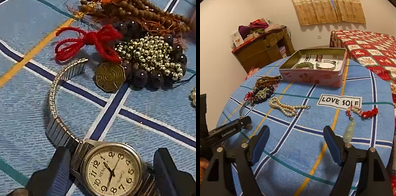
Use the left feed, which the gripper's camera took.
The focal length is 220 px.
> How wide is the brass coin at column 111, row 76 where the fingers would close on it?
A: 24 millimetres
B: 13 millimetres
A
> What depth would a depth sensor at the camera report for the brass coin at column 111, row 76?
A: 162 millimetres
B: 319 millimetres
A
